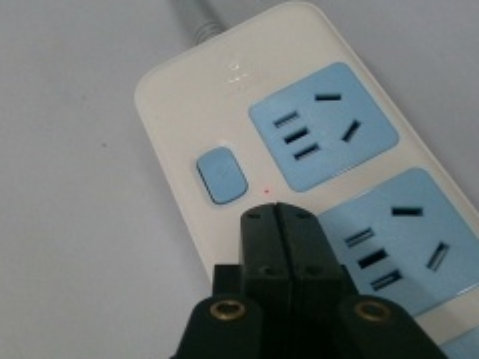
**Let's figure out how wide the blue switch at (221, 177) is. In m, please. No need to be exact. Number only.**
0.01

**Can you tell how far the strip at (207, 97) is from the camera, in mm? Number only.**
140

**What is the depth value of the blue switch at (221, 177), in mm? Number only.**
128

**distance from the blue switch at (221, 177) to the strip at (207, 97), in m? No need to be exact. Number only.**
0.03

